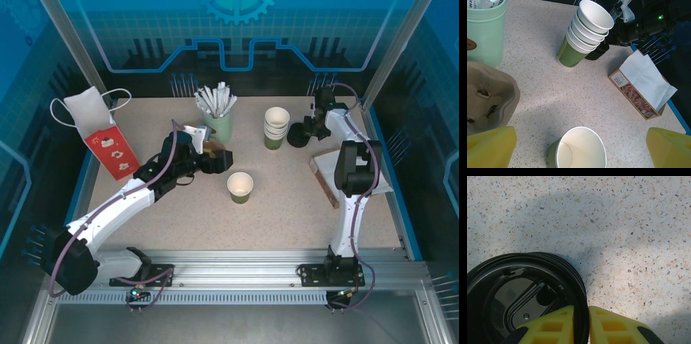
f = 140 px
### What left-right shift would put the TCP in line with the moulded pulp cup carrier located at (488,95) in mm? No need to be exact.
left by 158 millimetres

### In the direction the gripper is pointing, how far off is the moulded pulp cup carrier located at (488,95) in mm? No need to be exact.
125 millimetres

